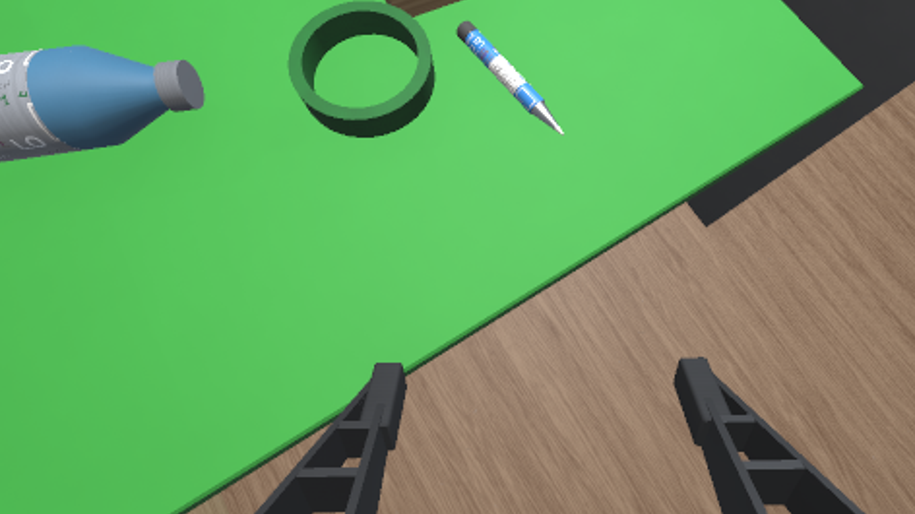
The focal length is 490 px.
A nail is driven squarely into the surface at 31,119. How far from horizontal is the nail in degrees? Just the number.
39
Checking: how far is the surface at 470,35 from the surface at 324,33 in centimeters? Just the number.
10
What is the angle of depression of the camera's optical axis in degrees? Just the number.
76
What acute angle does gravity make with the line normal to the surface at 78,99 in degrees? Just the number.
45
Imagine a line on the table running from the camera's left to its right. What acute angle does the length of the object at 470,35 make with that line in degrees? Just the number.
52
